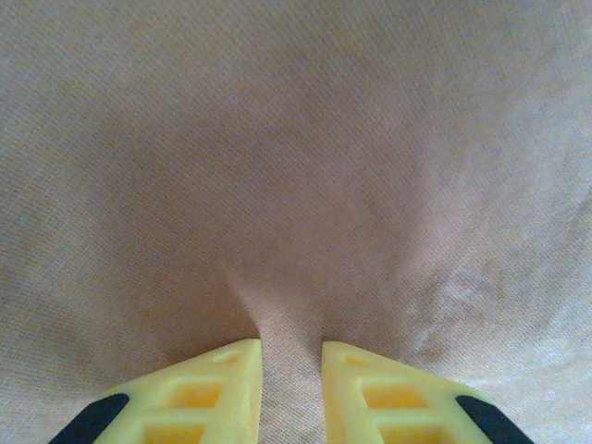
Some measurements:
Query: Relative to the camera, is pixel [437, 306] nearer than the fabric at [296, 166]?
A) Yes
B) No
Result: B) No
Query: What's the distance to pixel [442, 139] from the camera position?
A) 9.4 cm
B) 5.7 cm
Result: A) 9.4 cm
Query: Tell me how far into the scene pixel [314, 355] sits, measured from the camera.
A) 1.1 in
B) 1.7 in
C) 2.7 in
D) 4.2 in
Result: D) 4.2 in
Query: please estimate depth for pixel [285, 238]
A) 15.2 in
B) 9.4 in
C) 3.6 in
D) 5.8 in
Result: C) 3.6 in
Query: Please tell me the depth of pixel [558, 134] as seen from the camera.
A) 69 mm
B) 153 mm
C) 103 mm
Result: C) 103 mm
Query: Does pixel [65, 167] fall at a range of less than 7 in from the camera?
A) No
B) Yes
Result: B) Yes
